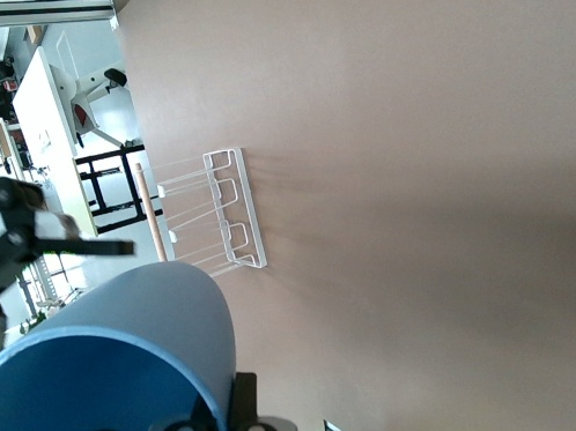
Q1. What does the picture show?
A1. A sideways view of a brownish surface with a white wire rack on it, a blue container close to the camera, and a furnished room behind.

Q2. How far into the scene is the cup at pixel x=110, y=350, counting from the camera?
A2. about 19 centimetres

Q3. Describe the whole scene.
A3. A white wire rack stands on a plain beige-brown surface, with a large blue container close to the camera at the lower left. Black gripper parts show near the container, and a room with a white table and other furniture is visible in the background. The view is turned sideways.

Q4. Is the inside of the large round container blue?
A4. Yes, the inside of the container is blue.

